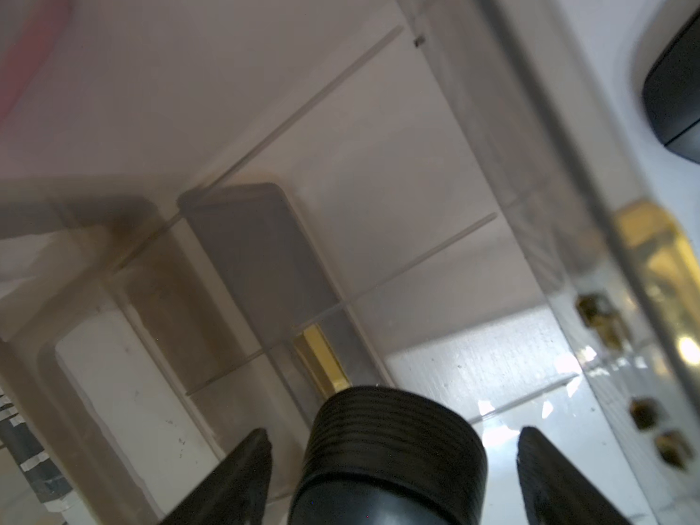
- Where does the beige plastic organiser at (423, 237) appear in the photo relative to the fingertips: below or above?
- Above.
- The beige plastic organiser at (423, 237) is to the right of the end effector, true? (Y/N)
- Y.
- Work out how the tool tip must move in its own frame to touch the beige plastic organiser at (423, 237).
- Right 18 millimetres; up 24 millimetres; forward 104 millimetres.
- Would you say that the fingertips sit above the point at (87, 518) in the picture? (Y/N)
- Y.
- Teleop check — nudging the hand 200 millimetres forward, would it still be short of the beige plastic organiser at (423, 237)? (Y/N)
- N.
